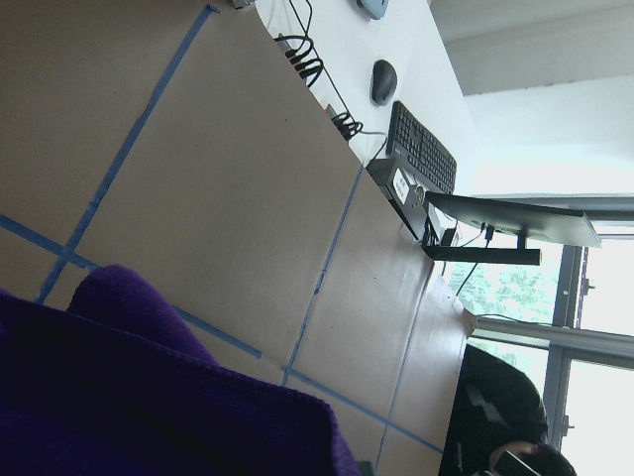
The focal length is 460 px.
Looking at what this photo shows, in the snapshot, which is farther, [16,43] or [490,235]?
[490,235]

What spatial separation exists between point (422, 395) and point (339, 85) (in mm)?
781

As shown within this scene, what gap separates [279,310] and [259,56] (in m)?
0.372

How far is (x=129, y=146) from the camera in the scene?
49.5 centimetres

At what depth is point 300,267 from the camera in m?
0.746

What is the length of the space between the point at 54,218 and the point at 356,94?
0.757 meters

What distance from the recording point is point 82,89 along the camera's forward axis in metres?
0.452

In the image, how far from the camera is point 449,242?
58.09 inches

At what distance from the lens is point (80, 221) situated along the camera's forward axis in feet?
1.501

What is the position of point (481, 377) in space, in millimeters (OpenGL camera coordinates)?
(555, -461, -1555)

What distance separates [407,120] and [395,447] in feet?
2.669

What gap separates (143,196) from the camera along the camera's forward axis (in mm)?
511

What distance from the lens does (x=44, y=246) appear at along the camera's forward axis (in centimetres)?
43.1

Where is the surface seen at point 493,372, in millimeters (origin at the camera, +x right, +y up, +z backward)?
(594, -444, -1553)

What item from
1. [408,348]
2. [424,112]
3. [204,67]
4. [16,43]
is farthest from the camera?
[424,112]

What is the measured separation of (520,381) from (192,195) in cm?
137.6

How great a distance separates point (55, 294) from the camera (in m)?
0.441

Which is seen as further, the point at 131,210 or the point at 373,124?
the point at 373,124

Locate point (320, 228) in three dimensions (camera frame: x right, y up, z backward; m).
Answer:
(0.005, 0.021, -0.784)

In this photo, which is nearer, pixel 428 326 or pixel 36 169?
pixel 36 169

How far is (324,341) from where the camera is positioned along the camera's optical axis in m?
0.812

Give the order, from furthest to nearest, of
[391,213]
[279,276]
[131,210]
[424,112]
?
[424,112], [391,213], [279,276], [131,210]

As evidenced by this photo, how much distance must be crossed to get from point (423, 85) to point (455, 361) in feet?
2.658
